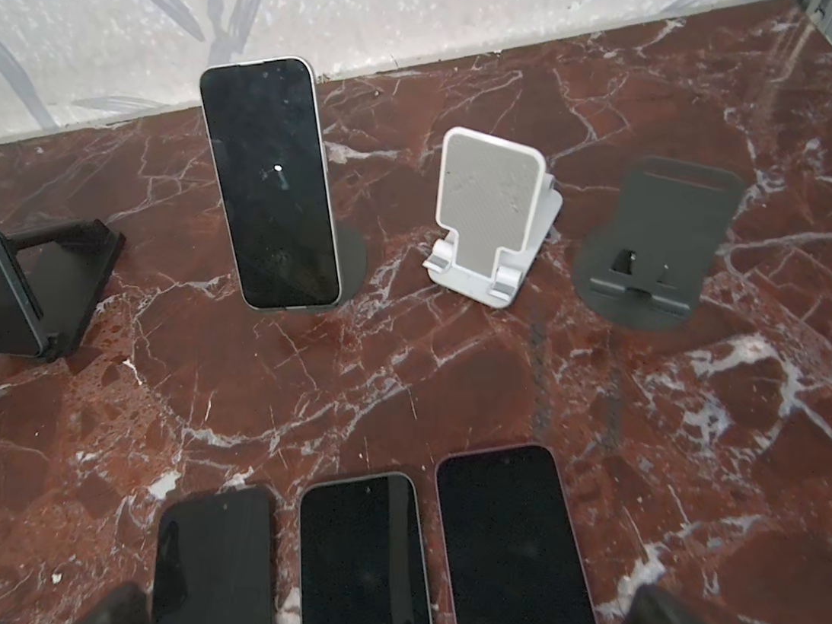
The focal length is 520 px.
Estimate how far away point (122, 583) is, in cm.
31.2
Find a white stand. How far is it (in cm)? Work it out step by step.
Location: (498, 202)
Edge pixels: (466, 294), (511, 142)
Span in pixels = √((511 - 466)² + (294 - 142)²) = 159 px
Physical span ≈ 10.6 cm
Distance = focal length · physical span / span in pixels = 520 · 10.6 / 159 = 34.7 cm
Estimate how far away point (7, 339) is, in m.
0.378
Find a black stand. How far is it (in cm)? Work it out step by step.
Location: (640, 265)
Edge pixels: (618, 323), (685, 162)
Span in pixels = √((685 - 618)² + (323 - 162)²) = 174 px
Physical span ≈ 10.8 cm
Distance = focal length · physical span / span in pixels = 520 · 10.8 / 174 = 32.3 cm
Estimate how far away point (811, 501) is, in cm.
27.9
